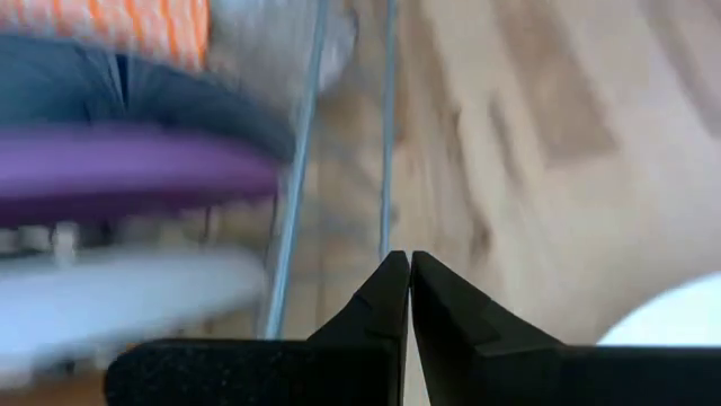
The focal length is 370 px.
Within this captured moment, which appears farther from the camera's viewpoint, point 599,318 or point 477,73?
point 477,73

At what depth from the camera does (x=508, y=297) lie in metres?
0.220

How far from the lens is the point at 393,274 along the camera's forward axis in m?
0.087

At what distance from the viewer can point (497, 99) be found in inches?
10.80

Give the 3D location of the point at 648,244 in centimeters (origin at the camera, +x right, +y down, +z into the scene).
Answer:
(15.6, 2.1, 19.8)

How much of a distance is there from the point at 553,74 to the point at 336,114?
185 mm

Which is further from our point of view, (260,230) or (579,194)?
(260,230)

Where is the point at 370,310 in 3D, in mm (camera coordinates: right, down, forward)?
(1, 20, 69)

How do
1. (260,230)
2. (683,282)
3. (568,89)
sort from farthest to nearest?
(260,230), (568,89), (683,282)

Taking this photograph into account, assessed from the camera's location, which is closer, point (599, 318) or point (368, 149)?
point (599, 318)

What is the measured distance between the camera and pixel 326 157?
33.3cm

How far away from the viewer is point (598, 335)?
0.193 meters

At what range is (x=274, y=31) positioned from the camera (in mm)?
312

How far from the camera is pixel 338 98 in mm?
355

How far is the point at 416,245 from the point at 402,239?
0.012m

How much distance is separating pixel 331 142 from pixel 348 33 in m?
0.128

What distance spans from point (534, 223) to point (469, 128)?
0.293ft

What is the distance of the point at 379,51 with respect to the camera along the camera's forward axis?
13.95 inches

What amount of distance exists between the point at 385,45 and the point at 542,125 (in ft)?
0.579

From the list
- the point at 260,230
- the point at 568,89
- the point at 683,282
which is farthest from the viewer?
the point at 260,230

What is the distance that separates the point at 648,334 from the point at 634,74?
166 mm

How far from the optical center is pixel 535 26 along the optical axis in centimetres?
28.4

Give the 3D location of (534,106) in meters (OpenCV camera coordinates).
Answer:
(0.122, -0.071, 0.259)
